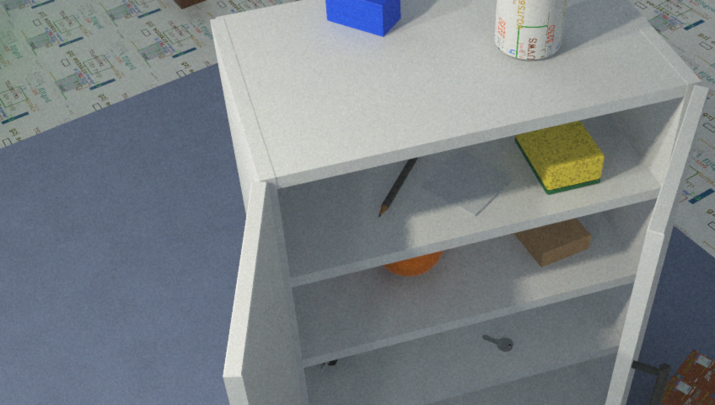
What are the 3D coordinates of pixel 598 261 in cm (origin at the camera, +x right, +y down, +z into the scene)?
(27.7, 6.7, 109.5)

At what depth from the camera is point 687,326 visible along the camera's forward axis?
1370mm

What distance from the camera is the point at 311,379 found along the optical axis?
115.8cm

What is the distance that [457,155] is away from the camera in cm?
103.2

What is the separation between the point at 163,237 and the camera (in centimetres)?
154.6

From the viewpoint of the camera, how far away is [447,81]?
91.3 cm

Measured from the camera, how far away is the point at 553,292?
1065 millimetres

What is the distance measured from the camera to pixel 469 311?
105.1cm

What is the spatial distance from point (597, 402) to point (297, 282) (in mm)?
544

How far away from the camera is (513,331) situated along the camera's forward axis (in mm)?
1195

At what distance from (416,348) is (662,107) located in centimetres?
42.9

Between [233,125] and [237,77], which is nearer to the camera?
[237,77]

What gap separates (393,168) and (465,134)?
18.1 centimetres

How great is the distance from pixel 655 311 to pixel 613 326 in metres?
0.229

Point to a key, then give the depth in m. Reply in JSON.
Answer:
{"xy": [501, 342], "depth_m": 1.179}

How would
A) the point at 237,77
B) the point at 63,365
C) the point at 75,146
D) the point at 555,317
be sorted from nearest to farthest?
1. the point at 237,77
2. the point at 555,317
3. the point at 63,365
4. the point at 75,146

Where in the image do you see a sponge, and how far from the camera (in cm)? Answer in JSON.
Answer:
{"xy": [562, 157], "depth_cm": 96.8}

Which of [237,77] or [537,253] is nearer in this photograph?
[237,77]

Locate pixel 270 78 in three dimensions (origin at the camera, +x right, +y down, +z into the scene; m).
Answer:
(-0.085, -0.121, 0.929)
